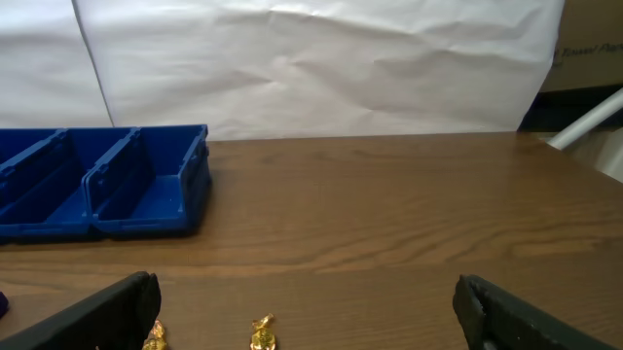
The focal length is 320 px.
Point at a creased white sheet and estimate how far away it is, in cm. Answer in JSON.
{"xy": [275, 68], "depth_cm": 54.6}
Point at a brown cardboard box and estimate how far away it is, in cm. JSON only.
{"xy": [587, 67], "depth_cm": 62.2}
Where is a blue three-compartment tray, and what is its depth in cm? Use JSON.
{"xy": [98, 183], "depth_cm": 34.0}
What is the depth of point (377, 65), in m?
0.56
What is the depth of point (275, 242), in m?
0.36
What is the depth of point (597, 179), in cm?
49.7
